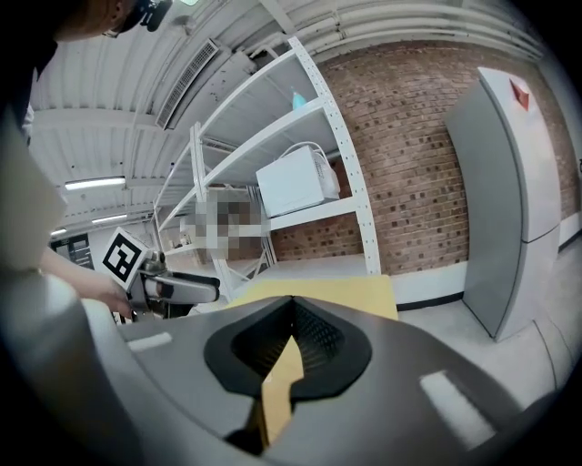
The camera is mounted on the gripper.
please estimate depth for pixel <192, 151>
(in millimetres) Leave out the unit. 833
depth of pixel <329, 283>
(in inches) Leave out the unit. 19.4
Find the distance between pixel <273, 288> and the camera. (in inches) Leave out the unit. 22.6
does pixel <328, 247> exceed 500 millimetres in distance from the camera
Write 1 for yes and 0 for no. 1
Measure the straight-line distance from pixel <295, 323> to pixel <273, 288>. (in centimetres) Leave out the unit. 52.0
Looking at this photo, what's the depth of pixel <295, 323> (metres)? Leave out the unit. 0.100
